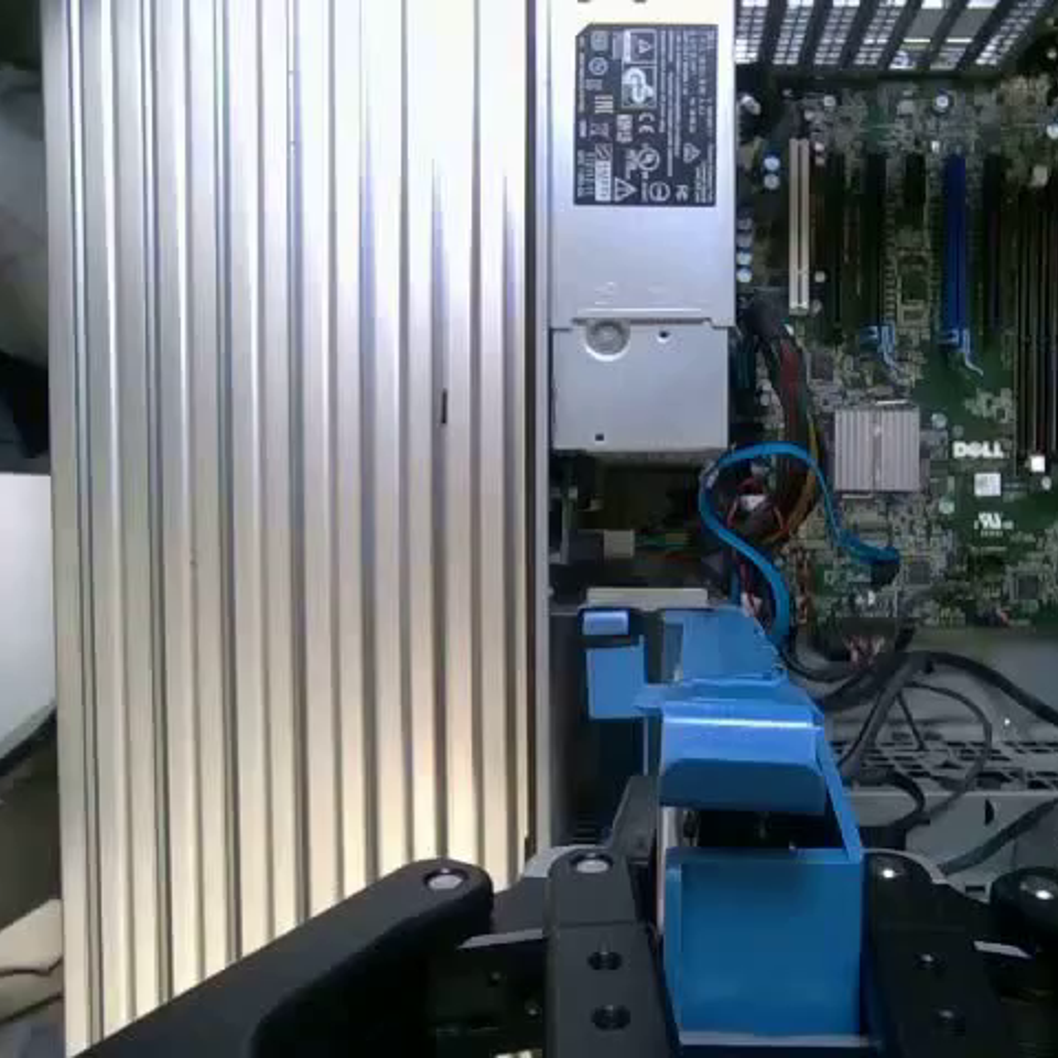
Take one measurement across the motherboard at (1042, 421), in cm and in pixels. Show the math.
Real size ≈ 28.1 cm
Edges: (1040, 78), (1044, 624)
Apparent size = √((1044 − 1040)² + (624 − 78)²) = 546 px
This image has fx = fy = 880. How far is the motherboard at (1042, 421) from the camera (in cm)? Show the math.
Distance = focal length × real size / apparent size = 880 × 28.1 / 546 = 45.3 cm
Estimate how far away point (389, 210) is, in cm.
46.1
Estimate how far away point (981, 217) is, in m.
0.444
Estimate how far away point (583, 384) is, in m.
0.307
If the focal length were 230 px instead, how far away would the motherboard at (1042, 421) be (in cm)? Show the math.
Distance = focal length × real size / apparent size = 230 × 28.1 / 546 = 11.8 cm
